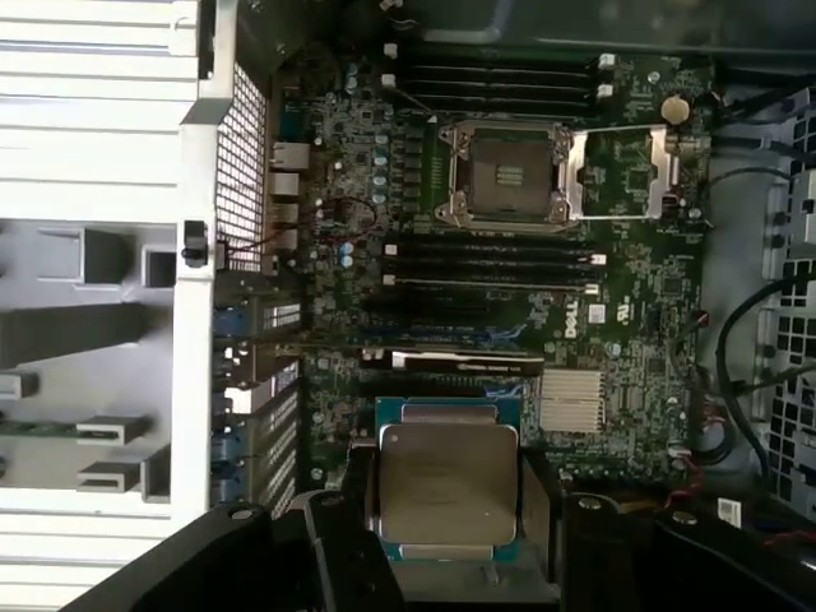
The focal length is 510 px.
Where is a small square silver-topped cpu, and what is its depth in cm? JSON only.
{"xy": [449, 477], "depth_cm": 15.6}
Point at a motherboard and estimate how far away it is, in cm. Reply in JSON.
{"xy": [502, 236], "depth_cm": 35.9}
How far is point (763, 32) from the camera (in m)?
0.33
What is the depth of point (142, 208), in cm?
38.2
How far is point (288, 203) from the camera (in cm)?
34.4
